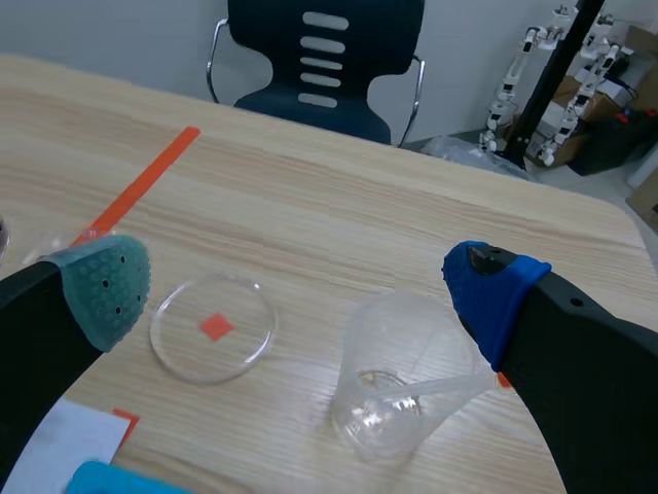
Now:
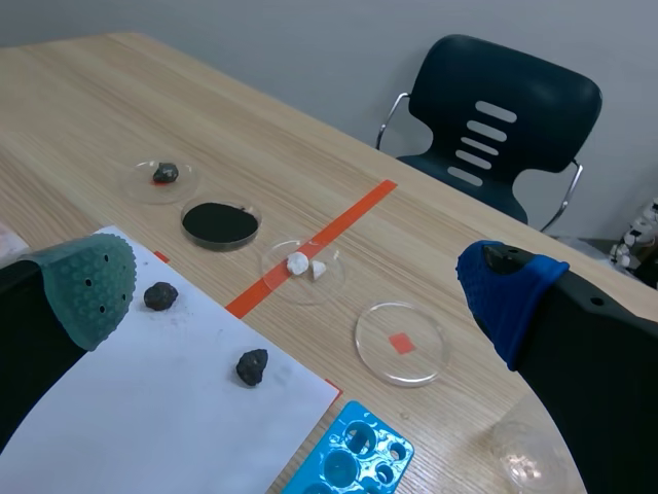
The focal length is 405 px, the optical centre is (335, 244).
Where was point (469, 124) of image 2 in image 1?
[303, 41]
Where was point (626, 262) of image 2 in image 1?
[494, 147]
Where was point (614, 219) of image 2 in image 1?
[475, 108]
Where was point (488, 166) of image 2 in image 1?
[337, 83]
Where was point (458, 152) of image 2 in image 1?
[302, 76]
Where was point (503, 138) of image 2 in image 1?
[341, 49]
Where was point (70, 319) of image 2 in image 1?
on the gripper
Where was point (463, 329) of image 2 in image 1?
[291, 283]
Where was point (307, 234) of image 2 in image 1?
[82, 223]
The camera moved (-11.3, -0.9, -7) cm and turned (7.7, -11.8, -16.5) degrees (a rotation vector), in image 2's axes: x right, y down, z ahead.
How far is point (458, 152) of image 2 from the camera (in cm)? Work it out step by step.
Match in image 1: (302, 76)
Lens distortion: small
With the camera's turn undone = (302, 76) rotated by (-7.7, 11.8, 16.5) degrees = (425, 144)
Shift in x = 425 - 458 = -33 px
Pixels from centre = 425 - 335 = 90 px
Depth = (focal length * move right - pixels from centre * move ahead) / shift = (405 * (-11.3) - 90 * (-7)) / (-33) = (-4576.5 - (-630)) / (-33) = -3946.5 / (-33) = 119.6 cm
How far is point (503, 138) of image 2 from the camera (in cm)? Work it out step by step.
Match in image 1: (341, 49)
Lens distortion: small
With the camera's turn undone = (341, 49) rotated by (-7.7, 11.8, 16.5) degrees = (470, 127)
Shift in x = 470 - 503 = -33 px
Pixels from centre = 470 - 335 = 135 px
Depth = (focal length * move right - pixels from centre * move ahead) / shift = (405 * (-11.3) - 135 * (-7)) / (-33) = (-4576.5 - (-945)) / (-33) = -3631.5 / (-33) = 110.0 cm
